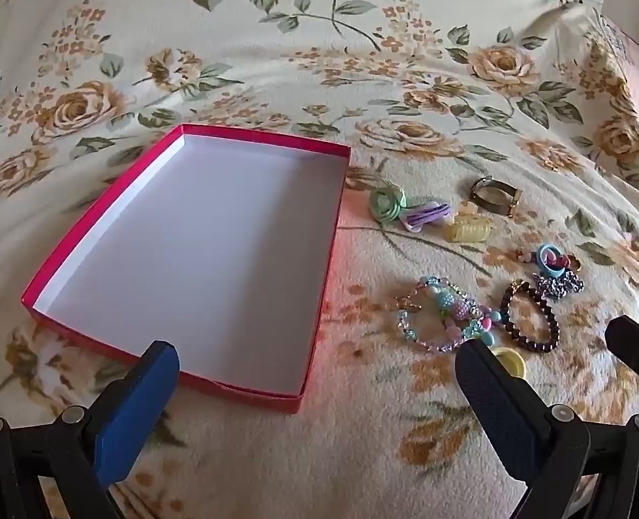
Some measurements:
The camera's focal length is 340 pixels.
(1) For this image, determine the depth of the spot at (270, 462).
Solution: around 6.4 in
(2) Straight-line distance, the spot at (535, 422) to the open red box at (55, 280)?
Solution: around 11.8 in
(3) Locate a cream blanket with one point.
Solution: (258, 37)
